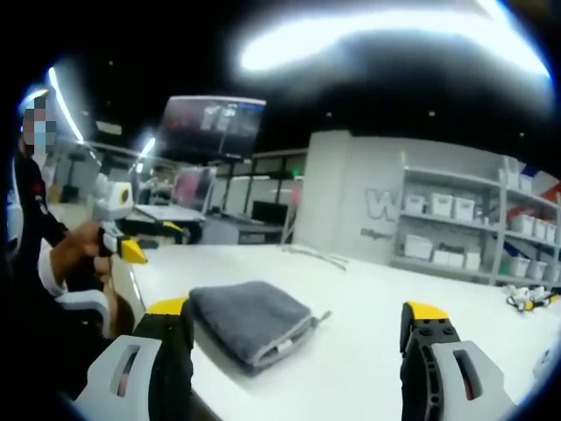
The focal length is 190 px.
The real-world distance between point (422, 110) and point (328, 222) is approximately 232 centimetres.
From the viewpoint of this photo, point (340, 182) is 283 centimetres away.
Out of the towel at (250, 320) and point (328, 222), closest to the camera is the towel at (250, 320).
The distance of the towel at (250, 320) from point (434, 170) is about 245 centimetres.
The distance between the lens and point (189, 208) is 83 centimetres.
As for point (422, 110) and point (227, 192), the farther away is point (227, 192).
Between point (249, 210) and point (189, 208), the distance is 372 centimetres.
